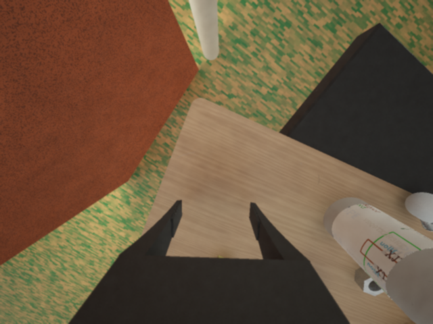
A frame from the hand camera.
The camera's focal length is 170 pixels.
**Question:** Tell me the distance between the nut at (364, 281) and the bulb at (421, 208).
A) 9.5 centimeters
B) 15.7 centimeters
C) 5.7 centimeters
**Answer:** A)

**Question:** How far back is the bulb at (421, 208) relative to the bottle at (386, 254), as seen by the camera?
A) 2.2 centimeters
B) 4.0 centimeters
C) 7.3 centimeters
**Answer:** B)

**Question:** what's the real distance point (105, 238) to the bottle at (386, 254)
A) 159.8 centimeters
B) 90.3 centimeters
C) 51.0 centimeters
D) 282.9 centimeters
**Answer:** A)

